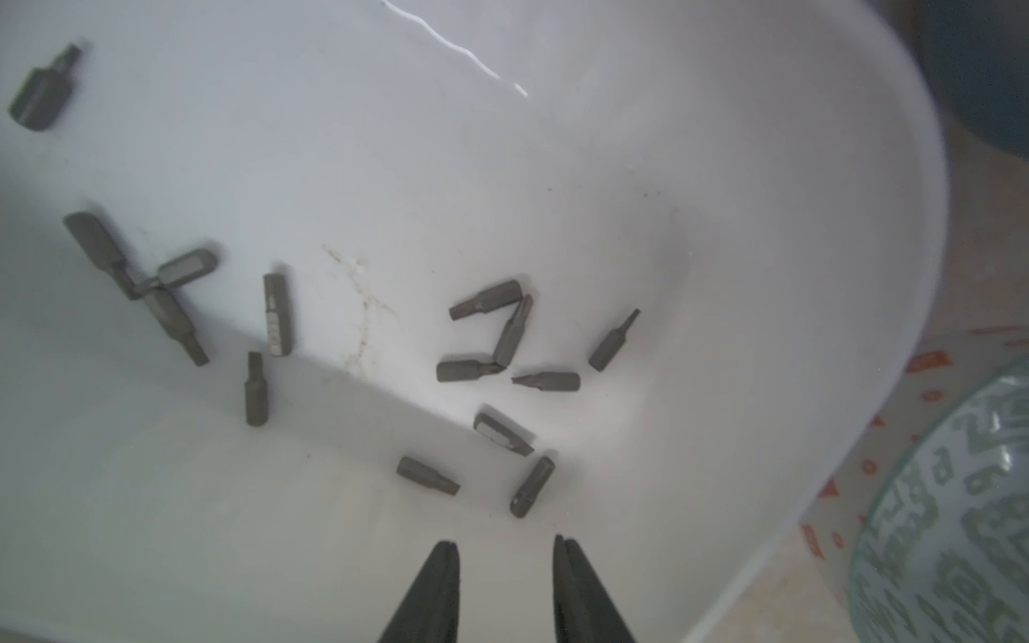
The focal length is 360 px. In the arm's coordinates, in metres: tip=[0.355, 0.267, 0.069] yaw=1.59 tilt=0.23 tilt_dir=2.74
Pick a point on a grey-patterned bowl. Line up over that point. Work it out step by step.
Grey-patterned bowl: at (923, 545)
Where the gripper would land: (510, 445)
Error right in the picture ≈ 0.174 m
Error up in the picture ≈ -0.042 m
Picture right, in the arm's axes = (cos(yaw), sin(yaw)) = (cos(1.59), sin(1.59)) = (-0.019, 1.000)
Picture up, in the arm's axes = (-sin(yaw), cos(yaw)) = (-1.000, -0.019)
Move = error right × picture right + error up × picture up = 0.174 × (-0.019, 1.000) + (-0.042) × (-1.000, -0.019) = (0.039, 0.175) m
Goal = tip + move = (0.355, 0.267) + (0.039, 0.175) = (0.394, 0.442) m
Length of the move = √(0.039² + 0.175²) = 0.179 m
Lined up before the move (within 0.02 m)? 0.179 ≥ 0.02, so no
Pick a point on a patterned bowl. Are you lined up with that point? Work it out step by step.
Patterned bowl: at (934, 365)
Where the gripper would land: (510, 445)
Error right in the picture ≈ 0.124 m
Error up in the picture ≈ 0.040 m
Picture right, in the arm's axes = (cos(yaw), sin(yaw)) = (cos(1.59), sin(1.59)) = (-0.019, 1.000)
Picture up, in the arm's axes = (-sin(yaw), cos(yaw)) = (-1.000, -0.019)
Move = error right × picture right + error up × picture up = 0.124 × (-0.019, 1.000) + 0.040 × (-1.000, -0.019) = (-0.042, 0.123) m
Goal = tip + move = (0.355, 0.267) + (-0.042, 0.123) = (0.313, 0.390) m
Length of the move = √((-0.042)² + 0.123²) = 0.130 m
Lined up (within 0.02 m)? 0.130 ≥ 0.02, so no
